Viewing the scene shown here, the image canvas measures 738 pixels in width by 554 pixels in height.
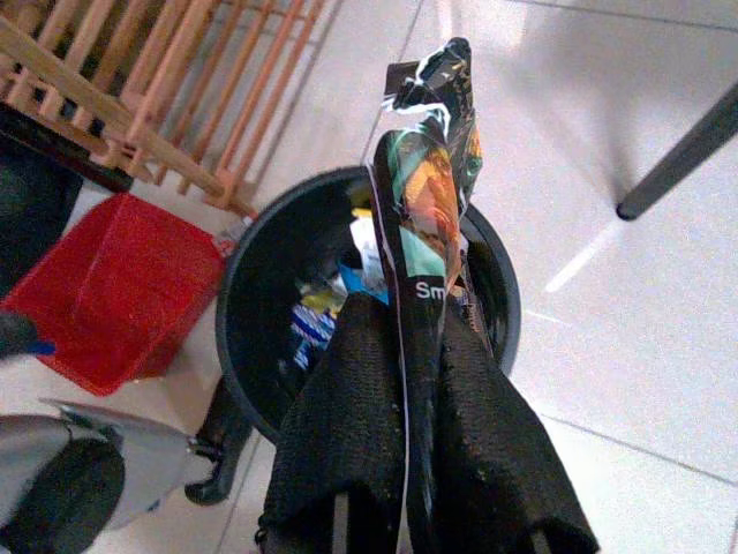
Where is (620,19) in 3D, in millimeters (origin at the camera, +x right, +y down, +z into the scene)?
(357, -357, 647)

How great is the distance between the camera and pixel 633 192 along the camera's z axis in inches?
21.67

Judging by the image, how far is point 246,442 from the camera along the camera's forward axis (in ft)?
2.098

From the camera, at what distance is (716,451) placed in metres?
0.525

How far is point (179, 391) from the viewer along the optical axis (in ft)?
2.219

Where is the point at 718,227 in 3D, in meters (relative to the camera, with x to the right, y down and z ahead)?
(0.436, -0.056, 0.570)

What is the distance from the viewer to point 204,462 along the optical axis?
56.4cm

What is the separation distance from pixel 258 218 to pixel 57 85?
0.194m

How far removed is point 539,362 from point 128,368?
0.563 m

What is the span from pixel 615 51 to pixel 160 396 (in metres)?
0.816

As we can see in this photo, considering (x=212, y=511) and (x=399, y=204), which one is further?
(x=212, y=511)

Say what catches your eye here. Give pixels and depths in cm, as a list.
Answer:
- wrapper (429, 208): 8.6 cm

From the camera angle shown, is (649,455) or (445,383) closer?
(445,383)

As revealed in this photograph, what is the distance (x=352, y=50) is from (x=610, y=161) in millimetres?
423

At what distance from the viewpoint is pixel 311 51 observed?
74.3cm

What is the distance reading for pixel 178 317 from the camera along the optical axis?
0.633m

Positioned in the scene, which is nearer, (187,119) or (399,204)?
(399,204)

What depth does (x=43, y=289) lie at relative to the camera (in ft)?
2.232
